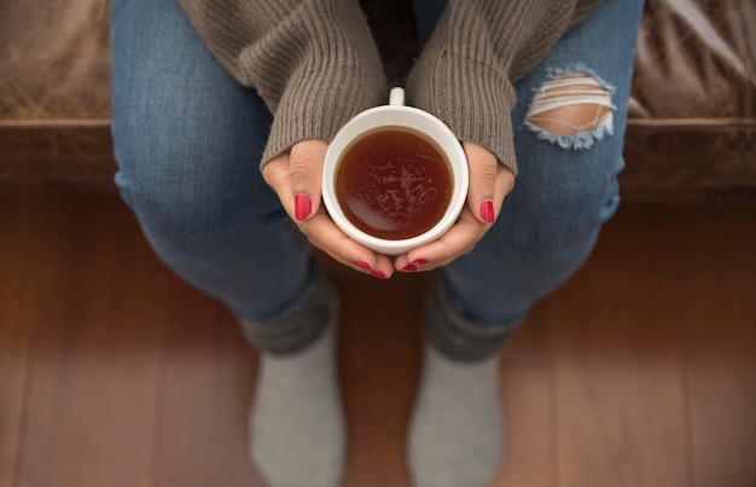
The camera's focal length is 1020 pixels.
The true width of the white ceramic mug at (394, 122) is 95 millimetres.
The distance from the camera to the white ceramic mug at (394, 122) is 681 millimetres.
